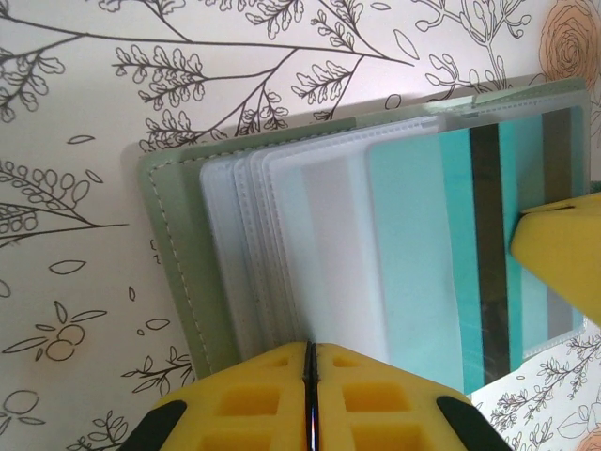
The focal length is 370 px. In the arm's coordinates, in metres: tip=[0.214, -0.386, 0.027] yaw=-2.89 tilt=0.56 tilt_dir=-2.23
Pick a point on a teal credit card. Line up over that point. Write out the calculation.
Teal credit card: at (423, 263)
Where the gripper would land: (291, 342)
Gap right in the picture ~ 0.036 m
Gap up in the picture ~ 0.022 m
Picture right, in the arm's axes = (cos(yaw), sin(yaw)) = (cos(-2.89), sin(-2.89)) = (-0.969, -0.249)
Picture up, in the arm's axes = (-sin(yaw), cos(yaw)) = (0.249, -0.969)
Move = gap right * picture right + gap up * picture up = 0.036 * (-0.969, -0.249) + 0.022 * (0.249, -0.969) = (-0.029, -0.030) m
Goal = tip + move = (0.214, -0.386) + (-0.029, -0.030) = (0.185, -0.416) m
Length of the move = sqrt((-0.029)**2 + (-0.030)**2) = 0.042 m
Lined up already (within 0.02 m)? 0.042 >= 0.02, so no
